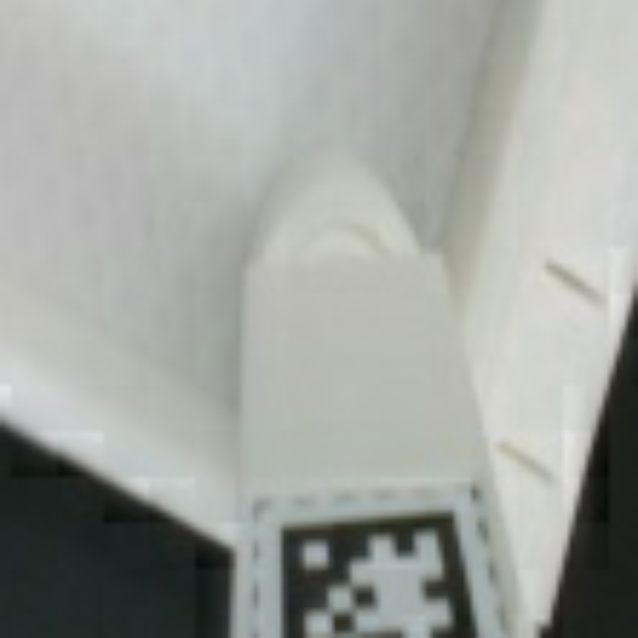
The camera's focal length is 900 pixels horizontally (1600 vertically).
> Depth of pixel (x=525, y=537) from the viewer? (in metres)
0.165 metres.
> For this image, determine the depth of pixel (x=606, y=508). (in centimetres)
19.6 centimetres.
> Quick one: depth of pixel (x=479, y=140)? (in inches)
6.7 inches.
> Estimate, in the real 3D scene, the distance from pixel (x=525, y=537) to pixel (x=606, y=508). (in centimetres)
4.0 centimetres.
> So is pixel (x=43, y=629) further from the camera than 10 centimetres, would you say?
Yes.
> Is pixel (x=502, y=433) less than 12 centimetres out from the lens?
No.
